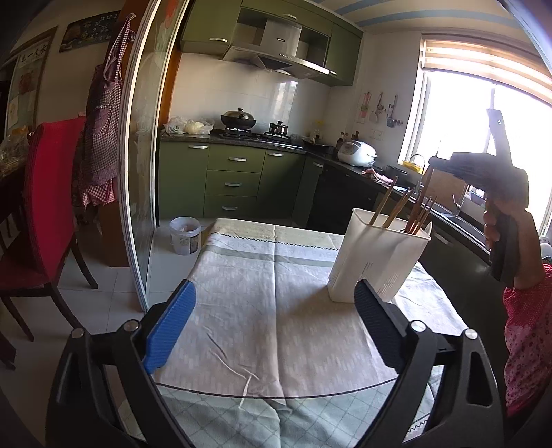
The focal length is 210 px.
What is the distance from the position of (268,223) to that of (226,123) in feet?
3.40

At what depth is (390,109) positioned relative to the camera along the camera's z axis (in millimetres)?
1533

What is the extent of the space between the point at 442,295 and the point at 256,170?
5.334 feet

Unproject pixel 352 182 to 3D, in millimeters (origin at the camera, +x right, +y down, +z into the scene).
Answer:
(531, -297, 1364)

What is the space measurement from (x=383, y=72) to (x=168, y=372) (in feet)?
8.06

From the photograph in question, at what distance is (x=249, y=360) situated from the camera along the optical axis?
22.7 cm

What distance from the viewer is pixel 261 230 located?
20.98 inches

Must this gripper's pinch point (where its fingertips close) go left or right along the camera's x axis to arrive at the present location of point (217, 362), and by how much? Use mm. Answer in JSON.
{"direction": "left", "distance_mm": 70}

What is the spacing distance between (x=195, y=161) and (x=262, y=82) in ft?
3.80

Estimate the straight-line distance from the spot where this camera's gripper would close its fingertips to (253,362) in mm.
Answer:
168

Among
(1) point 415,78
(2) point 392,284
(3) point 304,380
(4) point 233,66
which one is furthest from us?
(4) point 233,66

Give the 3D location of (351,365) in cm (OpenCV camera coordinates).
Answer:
(10.8, 19.6, 23.5)

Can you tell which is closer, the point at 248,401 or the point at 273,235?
the point at 248,401

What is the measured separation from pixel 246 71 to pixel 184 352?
91.15 inches

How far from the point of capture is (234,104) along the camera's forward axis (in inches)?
73.70

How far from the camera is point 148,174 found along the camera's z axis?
1.21m

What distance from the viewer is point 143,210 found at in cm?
109.1

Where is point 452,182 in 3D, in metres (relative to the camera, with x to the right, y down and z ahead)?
(1.251, -0.303, 1.081)

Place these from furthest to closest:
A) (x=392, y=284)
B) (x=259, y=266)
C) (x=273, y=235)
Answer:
1. (x=273, y=235)
2. (x=259, y=266)
3. (x=392, y=284)

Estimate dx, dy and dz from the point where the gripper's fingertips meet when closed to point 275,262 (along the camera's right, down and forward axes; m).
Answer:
(0.003, 0.039, 0.296)

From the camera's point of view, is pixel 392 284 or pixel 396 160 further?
pixel 396 160

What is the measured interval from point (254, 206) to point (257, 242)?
1.49 metres

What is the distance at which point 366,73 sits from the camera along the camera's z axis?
1.66 m

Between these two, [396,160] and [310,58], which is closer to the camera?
[396,160]

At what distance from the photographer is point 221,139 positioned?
1548 mm

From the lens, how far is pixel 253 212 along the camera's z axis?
1.98 m

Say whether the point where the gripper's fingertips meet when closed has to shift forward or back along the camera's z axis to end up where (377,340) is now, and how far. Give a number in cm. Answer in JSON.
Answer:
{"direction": "back", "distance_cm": 5.1}
